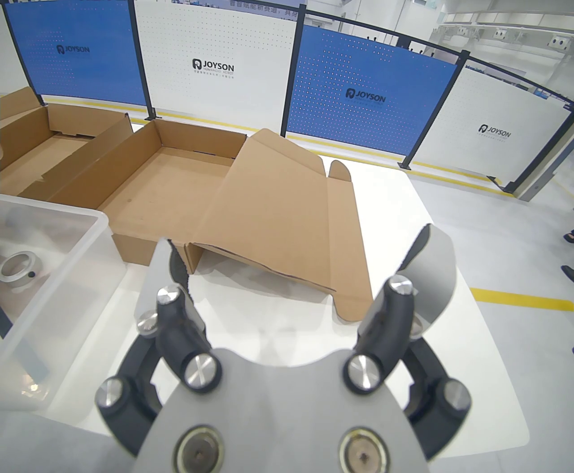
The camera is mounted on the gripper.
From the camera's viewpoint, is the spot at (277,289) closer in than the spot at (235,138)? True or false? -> True
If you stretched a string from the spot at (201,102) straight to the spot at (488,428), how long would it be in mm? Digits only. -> 2810
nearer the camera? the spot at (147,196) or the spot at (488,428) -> spot at (488,428)
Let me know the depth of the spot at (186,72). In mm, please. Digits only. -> 2034
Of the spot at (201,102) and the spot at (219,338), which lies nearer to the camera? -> spot at (219,338)
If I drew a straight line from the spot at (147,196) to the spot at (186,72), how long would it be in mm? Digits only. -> 2333
